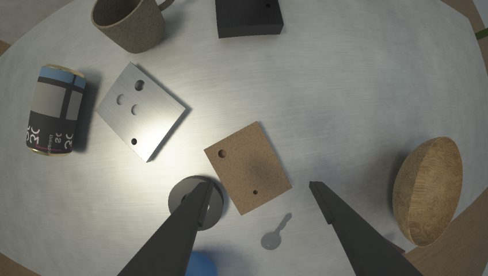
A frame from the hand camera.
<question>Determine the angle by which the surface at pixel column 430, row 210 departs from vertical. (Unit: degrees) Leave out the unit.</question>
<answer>35</answer>
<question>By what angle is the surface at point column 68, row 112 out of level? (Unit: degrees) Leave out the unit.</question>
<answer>85</answer>
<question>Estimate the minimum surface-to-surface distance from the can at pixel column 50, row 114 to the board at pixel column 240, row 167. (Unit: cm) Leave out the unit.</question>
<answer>18</answer>
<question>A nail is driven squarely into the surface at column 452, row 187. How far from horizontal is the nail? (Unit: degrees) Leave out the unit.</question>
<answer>13</answer>
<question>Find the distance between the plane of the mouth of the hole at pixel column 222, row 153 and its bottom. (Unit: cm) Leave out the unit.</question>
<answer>1</answer>
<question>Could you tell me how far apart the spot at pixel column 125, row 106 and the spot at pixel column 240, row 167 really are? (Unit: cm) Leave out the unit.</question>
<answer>15</answer>
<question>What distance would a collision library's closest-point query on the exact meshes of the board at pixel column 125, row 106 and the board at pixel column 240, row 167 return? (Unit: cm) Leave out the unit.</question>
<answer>4</answer>
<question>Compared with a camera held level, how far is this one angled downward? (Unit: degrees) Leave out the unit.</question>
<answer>87</answer>
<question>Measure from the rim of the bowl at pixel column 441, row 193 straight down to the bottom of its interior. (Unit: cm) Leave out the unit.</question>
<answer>6</answer>
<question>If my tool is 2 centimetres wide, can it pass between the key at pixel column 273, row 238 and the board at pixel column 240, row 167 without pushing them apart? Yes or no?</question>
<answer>yes</answer>
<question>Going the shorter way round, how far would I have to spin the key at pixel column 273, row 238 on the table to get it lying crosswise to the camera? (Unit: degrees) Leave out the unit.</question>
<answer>67</answer>
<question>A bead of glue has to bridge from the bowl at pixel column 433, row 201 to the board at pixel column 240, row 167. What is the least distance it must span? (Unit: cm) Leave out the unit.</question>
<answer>14</answer>
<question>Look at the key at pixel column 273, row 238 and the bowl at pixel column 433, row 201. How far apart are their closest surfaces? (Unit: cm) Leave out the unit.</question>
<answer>14</answer>
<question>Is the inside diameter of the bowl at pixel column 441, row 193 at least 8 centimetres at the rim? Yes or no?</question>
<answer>yes</answer>
